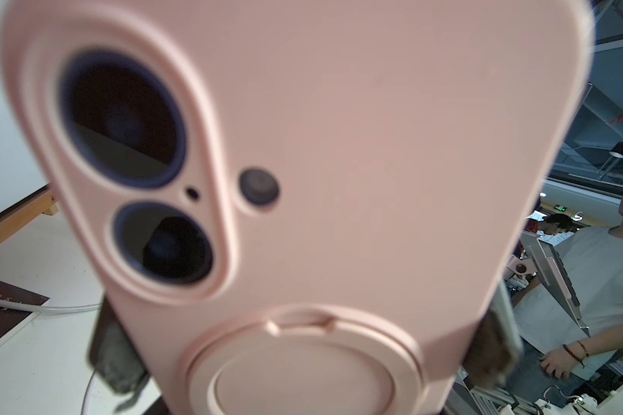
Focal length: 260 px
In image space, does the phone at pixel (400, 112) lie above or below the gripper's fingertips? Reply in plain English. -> In the image, the phone at pixel (400, 112) is above the gripper's fingertips.
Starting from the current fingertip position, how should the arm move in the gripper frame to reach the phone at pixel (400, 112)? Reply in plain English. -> Getting the fingertips onto the phone at pixel (400, 112) requires moving 1.4 cm right, 8.5 cm up and 2.0 cm back.
